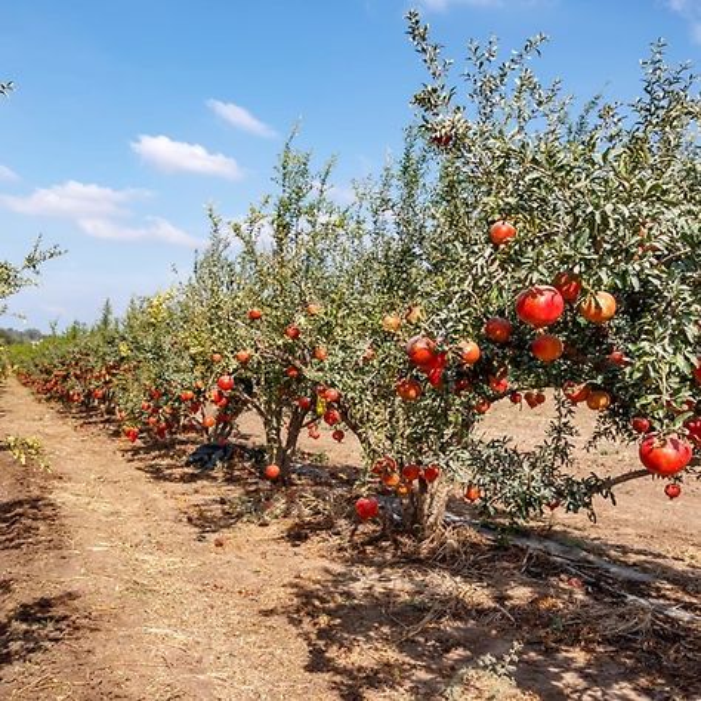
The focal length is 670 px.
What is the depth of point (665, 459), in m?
2.74
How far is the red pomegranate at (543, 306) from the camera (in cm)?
283.8
